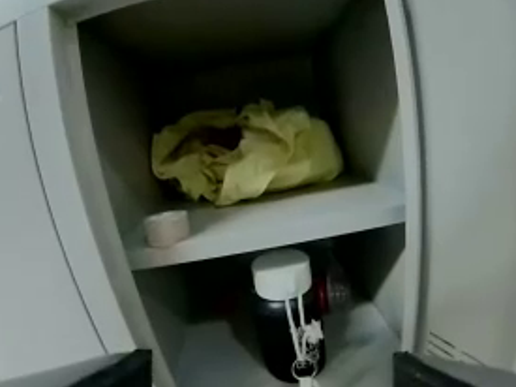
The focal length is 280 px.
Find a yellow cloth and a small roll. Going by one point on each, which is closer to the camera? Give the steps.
Yellow cloth: pixel (248, 153), depth ≈ 34.2 cm
Small roll: pixel (166, 228), depth ≈ 25.2 cm
Depths: 25.2 < 34.2
Closer to the camera: small roll
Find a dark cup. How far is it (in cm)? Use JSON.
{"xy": [282, 322], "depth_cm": 29.5}
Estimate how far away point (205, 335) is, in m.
0.439
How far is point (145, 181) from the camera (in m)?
0.392
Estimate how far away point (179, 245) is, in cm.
25.4
